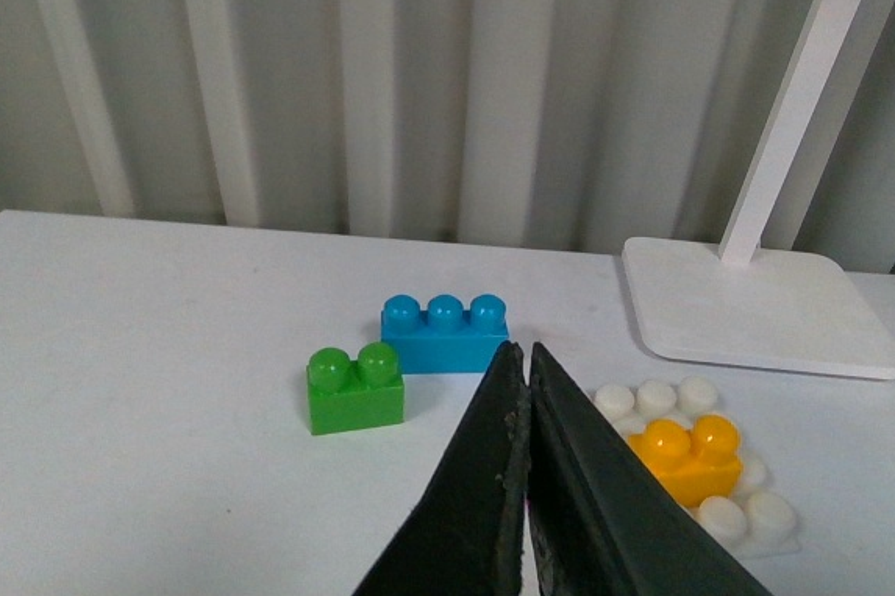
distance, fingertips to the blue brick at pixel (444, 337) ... 372 mm.
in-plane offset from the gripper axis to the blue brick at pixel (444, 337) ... 17 mm to the left and 227 mm down.
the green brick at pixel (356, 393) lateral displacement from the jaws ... 75 mm to the left.
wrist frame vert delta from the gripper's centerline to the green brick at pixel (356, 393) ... 227 mm down.
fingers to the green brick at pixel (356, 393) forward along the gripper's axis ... 233 mm.
